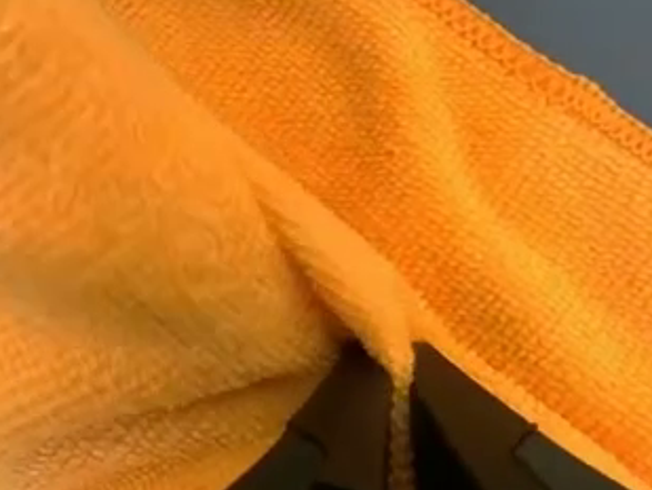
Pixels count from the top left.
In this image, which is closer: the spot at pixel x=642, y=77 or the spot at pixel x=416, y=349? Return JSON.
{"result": "spot at pixel x=416, y=349"}
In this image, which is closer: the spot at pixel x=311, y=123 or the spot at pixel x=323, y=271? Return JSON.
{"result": "spot at pixel x=323, y=271"}
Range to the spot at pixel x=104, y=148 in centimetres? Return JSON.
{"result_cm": 9.1}
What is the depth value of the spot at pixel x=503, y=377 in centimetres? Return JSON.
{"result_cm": 11.2}
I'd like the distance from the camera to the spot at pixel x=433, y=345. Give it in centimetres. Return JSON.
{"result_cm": 10.8}
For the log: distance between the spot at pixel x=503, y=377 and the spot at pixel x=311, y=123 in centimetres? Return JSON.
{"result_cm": 5.4}
